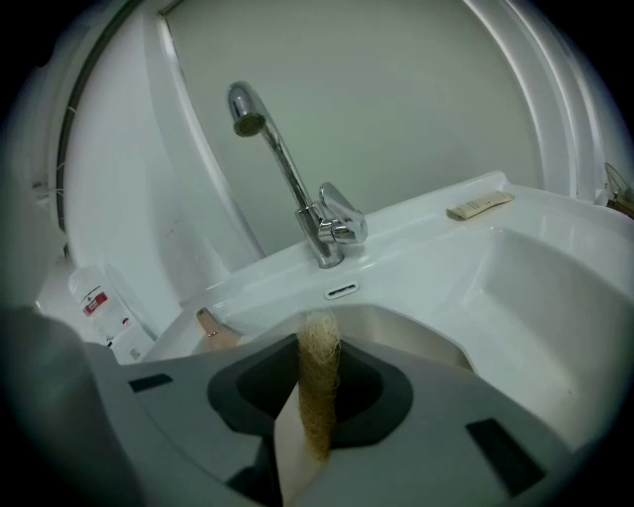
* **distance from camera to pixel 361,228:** 0.19m.
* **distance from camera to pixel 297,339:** 0.10m.
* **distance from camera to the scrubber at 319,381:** 0.08m.
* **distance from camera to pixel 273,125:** 0.16m.
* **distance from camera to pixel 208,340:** 0.22m.
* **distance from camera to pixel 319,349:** 0.09m.
